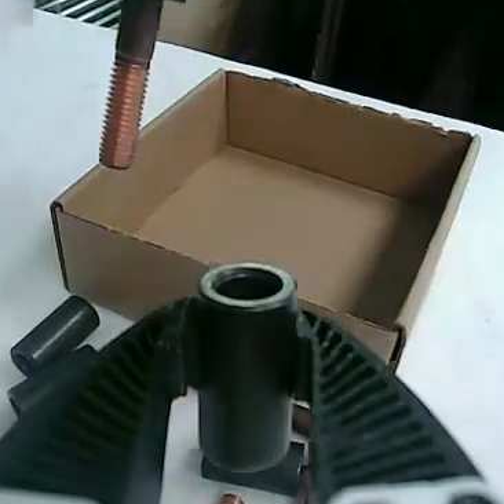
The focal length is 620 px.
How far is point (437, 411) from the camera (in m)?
0.254
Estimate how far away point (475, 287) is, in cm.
31.4
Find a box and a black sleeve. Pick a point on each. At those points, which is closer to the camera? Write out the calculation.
Box: pixel (287, 207), depth ≈ 35.2 cm
Black sleeve: pixel (247, 372), depth ≈ 12.0 cm
Compare the depths: 12.0 < 35.2
Closer: black sleeve
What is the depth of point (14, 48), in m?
0.487
